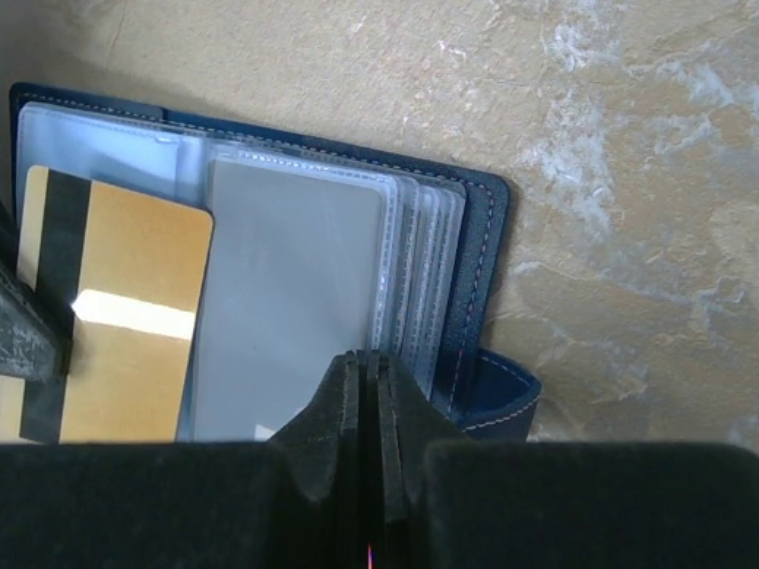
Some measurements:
**Question:** Which way must the camera pan, left or right, for the gold card located at (132, 290) to leave the frame without ever passing the middle?
(1) left
(2) right
**Answer:** 2

**Question:** Which image half, left or right, should the arm drop a lid in so it is on the other side from the gold card located at (132, 290)?
(1) right
(2) left
**Answer:** 1

